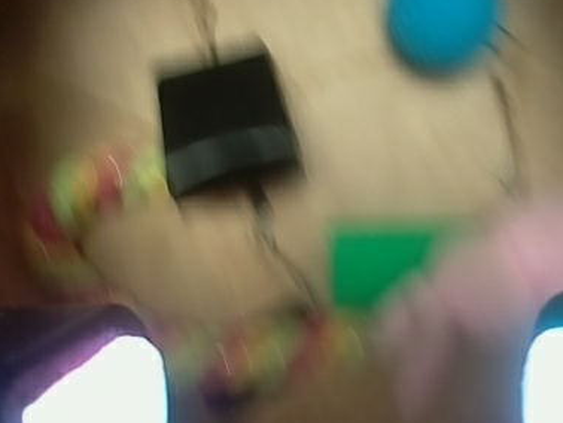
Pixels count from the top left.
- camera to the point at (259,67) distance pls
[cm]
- It's roughly 15.1 cm from the lens.
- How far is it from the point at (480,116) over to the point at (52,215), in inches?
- Roughly 6.3 in in a straight line.
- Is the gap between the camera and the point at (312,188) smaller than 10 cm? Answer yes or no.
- No
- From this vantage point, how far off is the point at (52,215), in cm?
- The camera is 18.7 cm from the point at (52,215).
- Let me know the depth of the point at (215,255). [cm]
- The camera is 18.6 cm from the point at (215,255).
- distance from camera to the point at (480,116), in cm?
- I'd estimate 17.2 cm.
